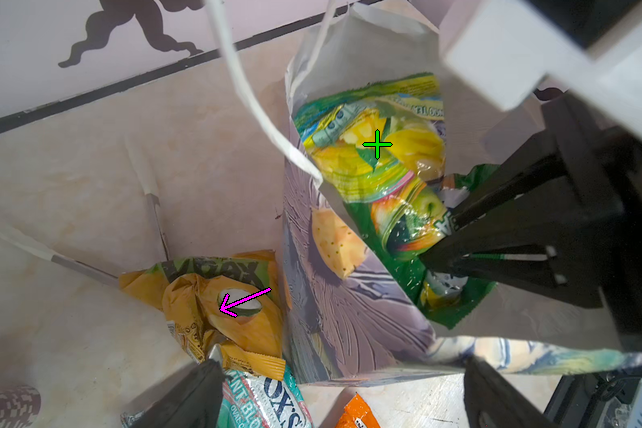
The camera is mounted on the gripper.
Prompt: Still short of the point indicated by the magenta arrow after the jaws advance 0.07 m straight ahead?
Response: Yes

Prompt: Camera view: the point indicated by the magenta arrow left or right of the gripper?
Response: left

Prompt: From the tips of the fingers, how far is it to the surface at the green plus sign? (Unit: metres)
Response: 0.105

